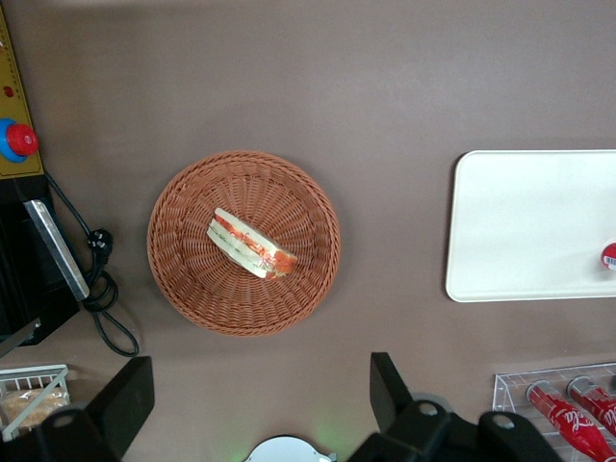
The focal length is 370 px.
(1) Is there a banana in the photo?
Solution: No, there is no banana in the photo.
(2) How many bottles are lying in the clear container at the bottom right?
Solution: There are two bottles in the clear container.
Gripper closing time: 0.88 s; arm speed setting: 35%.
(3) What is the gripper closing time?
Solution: 0.88 s
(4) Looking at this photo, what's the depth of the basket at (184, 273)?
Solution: 60.5 cm
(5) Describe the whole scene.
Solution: A round woven basket holding a triangular sandwich sits on a grey-brown surface, with a white tray to its right. Red bottles lie in a clear container at the bottom right, and a white wire basket with a wrapped item is at the bottom left. A yellow and black device with a red button and a black cable is at the left edge, and dark gripper parts show along the bottom.
